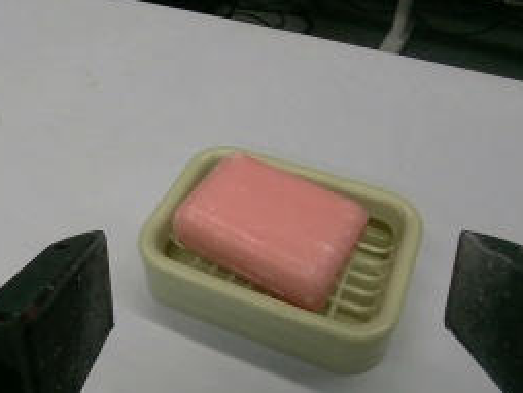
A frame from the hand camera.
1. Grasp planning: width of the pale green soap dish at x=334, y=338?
About 120 mm
